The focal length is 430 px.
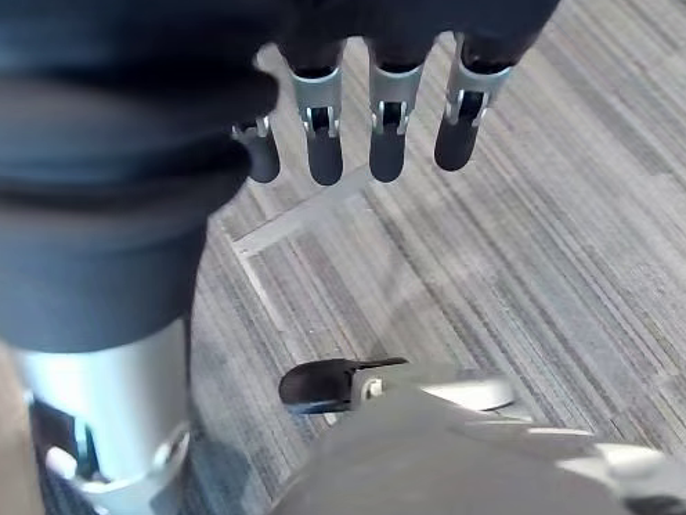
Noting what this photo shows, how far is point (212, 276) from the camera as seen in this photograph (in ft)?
1.972

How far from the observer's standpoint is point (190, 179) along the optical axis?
6.6cm

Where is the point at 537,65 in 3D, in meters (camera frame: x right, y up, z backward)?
(0.282, 0.278, -0.648)

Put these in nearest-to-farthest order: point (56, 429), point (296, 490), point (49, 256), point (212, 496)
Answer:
1. point (49, 256)
2. point (56, 429)
3. point (296, 490)
4. point (212, 496)

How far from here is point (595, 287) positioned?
581 millimetres

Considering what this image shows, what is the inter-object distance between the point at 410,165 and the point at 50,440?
0.574 m

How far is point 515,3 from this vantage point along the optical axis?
0.238ft

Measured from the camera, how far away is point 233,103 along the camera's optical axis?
63 mm

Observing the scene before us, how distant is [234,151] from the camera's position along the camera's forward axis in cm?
7.2

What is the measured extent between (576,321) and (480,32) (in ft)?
1.897

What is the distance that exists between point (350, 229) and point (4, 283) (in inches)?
21.50

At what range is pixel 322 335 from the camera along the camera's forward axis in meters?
0.579

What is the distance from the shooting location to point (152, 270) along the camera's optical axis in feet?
0.261

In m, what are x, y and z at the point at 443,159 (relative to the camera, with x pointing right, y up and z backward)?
(0.040, 0.039, -0.177)

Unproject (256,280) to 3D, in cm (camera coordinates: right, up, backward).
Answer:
(-11.9, -3.1, -59.8)

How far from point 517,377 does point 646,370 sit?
0.159 meters

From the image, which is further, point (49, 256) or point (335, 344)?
point (335, 344)

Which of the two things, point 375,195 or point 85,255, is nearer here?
point 85,255

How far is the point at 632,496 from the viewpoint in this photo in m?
0.136

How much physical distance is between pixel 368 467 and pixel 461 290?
1.470ft

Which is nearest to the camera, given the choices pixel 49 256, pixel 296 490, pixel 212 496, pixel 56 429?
pixel 49 256

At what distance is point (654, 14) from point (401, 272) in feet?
1.755

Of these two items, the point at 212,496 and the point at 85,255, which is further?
the point at 212,496
